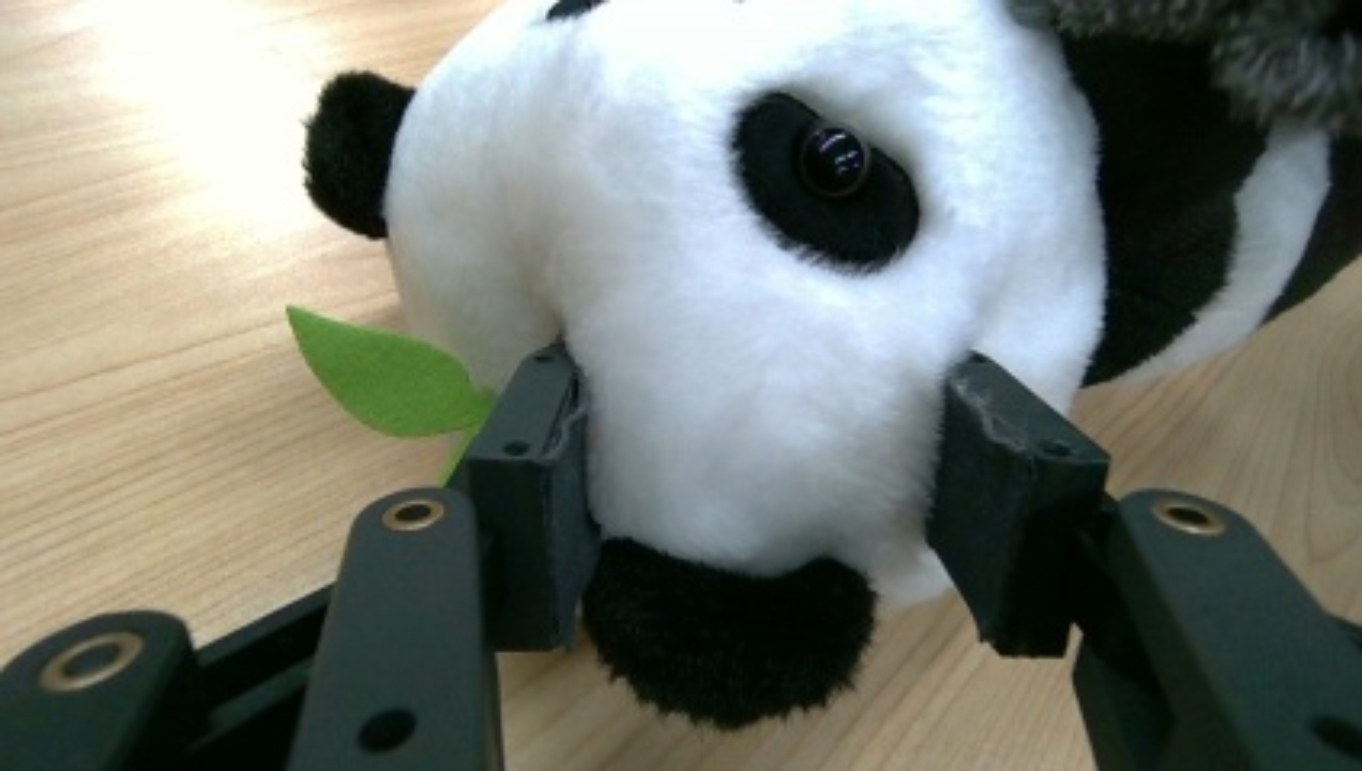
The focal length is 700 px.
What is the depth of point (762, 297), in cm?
9.7
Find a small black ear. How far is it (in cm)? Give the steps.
Pixel: (361, 104)
Endpoints: (337, 223), (367, 75)
Span in pixels = sqrt((367 - 337)^2 + (223 - 75)^2) = 151 px
Physical span: about 2.9 cm
Distance = focal length * physical span / span in pixels = 700 * 2.9 / 151 = 13.4 cm
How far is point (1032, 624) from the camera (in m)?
0.074
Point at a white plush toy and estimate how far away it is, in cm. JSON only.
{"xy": [782, 197], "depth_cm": 9.8}
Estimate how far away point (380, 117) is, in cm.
13.1
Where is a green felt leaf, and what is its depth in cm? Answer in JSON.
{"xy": [399, 383], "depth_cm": 14.7}
